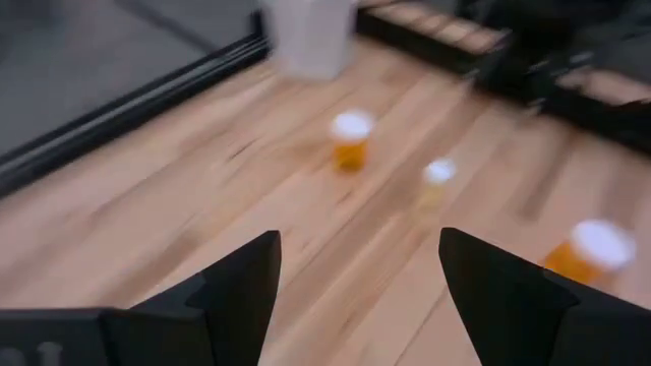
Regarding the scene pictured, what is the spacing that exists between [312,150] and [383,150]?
9.7 centimetres

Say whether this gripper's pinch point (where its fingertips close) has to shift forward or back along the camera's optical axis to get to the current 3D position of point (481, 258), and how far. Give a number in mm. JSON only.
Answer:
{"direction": "back", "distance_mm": 29}

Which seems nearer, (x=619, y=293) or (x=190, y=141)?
(x=619, y=293)

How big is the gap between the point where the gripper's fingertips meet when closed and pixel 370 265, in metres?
0.247

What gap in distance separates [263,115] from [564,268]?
413 mm

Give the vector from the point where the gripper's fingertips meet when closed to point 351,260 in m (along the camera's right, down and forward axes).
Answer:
(0.014, 0.060, 0.240)

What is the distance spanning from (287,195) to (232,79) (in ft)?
0.857

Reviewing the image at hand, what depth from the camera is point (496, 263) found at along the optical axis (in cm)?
7.7

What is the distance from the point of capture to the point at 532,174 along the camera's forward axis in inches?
16.81

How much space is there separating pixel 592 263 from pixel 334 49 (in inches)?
16.75

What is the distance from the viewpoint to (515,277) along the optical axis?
0.069 metres

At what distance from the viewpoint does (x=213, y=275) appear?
0.073 m

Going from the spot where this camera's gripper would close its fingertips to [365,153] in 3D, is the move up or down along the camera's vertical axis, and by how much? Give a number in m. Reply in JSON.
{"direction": "up", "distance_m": 0.061}

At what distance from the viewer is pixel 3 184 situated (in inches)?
15.20

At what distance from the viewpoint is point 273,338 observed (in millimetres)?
300

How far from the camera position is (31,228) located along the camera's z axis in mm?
366

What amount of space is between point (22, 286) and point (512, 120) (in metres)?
0.637

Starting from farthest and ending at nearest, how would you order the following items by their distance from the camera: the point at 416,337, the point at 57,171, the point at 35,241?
the point at 57,171 > the point at 35,241 > the point at 416,337

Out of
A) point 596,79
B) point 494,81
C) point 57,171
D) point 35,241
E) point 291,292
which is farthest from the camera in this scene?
point 596,79

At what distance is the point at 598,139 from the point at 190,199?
0.565 meters

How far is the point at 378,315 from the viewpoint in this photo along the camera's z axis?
31.4 cm

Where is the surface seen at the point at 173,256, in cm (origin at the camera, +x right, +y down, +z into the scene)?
(-16.5, 7.5, 34.8)

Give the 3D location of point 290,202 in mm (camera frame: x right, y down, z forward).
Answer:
(-45, 20, 394)

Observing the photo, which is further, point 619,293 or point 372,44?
point 372,44

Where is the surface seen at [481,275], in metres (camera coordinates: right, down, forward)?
(0.038, 0.022, 0.080)

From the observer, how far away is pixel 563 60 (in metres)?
0.495
